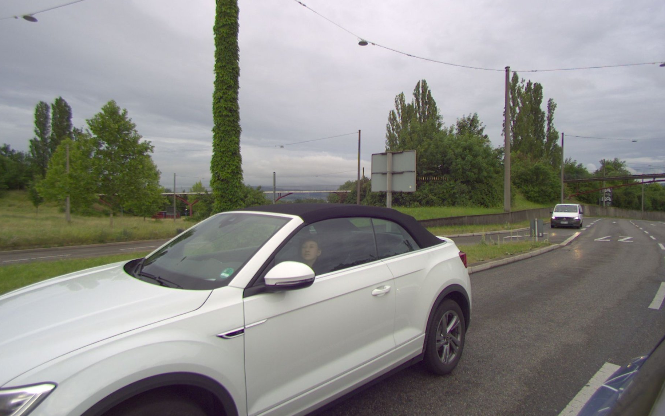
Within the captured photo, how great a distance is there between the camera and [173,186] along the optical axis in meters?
74.8

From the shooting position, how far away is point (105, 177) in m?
28.7

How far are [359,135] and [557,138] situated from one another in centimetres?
4378

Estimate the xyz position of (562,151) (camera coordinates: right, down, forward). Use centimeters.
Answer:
(4098, -962, 6545)

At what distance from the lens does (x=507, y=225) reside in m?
25.2

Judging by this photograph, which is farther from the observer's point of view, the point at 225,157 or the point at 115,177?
the point at 115,177

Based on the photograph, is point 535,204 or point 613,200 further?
point 613,200

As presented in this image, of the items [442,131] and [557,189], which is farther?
[557,189]

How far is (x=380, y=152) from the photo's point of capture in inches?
575

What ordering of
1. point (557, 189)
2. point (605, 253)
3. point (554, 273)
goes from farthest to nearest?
point (557, 189) > point (605, 253) > point (554, 273)

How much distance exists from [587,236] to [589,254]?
9.44 m

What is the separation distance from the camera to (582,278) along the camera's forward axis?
7.83 m

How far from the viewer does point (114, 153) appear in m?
28.5

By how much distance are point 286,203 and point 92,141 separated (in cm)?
3211

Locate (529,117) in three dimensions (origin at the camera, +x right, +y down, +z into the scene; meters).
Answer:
(37.71, -16.68, 70.12)

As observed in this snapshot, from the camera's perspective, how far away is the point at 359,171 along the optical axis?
4272cm

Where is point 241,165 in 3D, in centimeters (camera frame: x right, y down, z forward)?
(-371, -166, 1458)

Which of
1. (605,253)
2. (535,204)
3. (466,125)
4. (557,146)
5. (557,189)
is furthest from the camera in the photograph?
(557,146)

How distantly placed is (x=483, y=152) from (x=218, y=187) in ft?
86.1

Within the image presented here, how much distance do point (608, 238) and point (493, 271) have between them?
1416 centimetres

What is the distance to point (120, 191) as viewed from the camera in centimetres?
2826

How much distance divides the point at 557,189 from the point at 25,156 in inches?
3995

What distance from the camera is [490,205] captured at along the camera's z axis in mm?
32659
